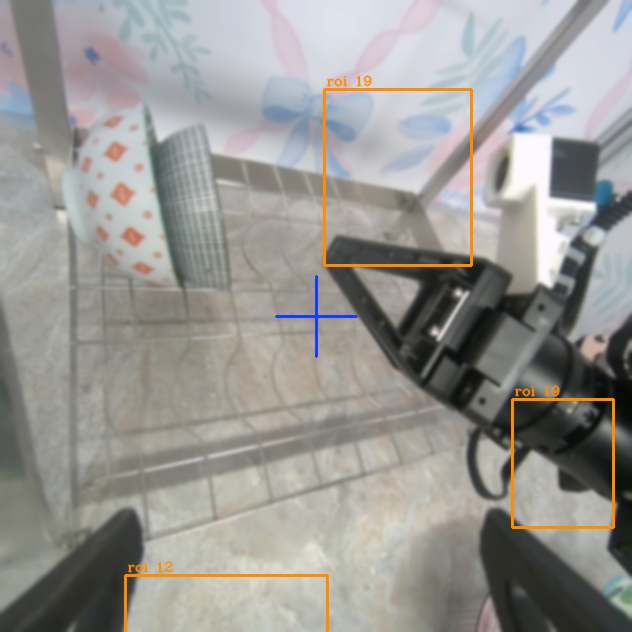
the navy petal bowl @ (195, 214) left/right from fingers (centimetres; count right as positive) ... -7.3
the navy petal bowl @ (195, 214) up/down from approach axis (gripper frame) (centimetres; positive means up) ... 4.5
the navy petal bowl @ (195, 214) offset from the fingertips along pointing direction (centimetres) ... 16.9
